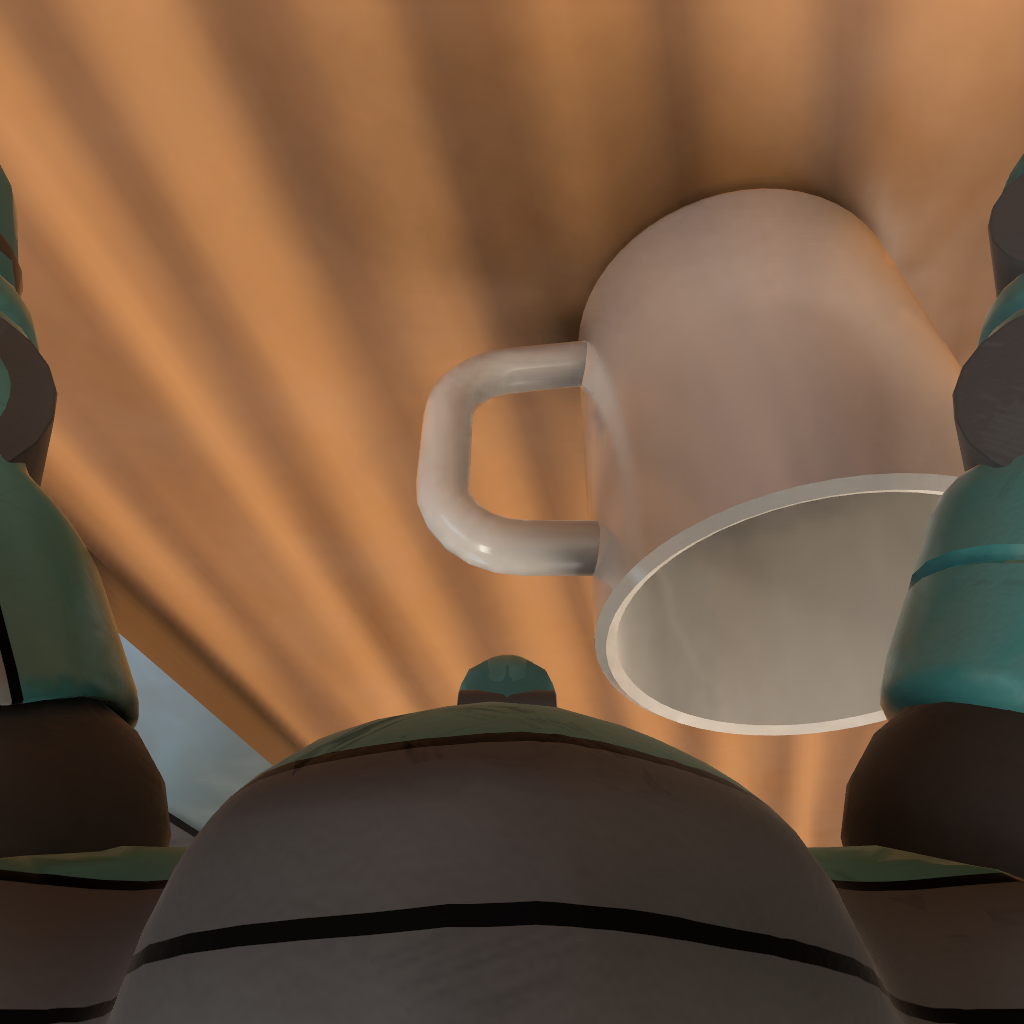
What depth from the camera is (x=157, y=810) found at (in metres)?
0.062

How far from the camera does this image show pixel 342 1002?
2.7 cm

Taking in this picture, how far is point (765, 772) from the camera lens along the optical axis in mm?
423

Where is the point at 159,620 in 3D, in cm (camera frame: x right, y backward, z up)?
(-13.8, -31.1, -4.3)

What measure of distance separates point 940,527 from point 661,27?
0.130 metres

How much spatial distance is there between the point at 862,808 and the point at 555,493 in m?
0.200

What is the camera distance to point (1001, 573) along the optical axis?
0.062m

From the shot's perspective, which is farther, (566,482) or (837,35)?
(566,482)

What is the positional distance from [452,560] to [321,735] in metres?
0.157

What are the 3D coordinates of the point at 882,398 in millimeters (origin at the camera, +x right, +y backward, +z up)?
(60, -127, 18)

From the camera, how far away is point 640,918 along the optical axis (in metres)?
0.029

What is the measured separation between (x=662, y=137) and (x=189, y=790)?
0.368 meters

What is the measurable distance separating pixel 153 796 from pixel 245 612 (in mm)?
260

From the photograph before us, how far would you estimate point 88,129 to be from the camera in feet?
0.563

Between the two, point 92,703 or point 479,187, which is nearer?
point 92,703

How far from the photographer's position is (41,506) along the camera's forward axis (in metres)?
0.068

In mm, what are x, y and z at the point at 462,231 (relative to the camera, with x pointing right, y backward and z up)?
(-12, -190, 67)

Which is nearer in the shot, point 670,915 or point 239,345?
point 670,915

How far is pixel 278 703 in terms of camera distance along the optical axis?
1.197ft

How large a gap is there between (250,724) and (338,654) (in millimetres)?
65

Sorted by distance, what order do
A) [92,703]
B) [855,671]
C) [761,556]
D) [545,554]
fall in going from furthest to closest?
[761,556] → [855,671] → [545,554] → [92,703]

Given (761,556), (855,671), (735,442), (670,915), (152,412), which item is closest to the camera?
(670,915)

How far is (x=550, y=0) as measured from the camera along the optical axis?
0.504 ft
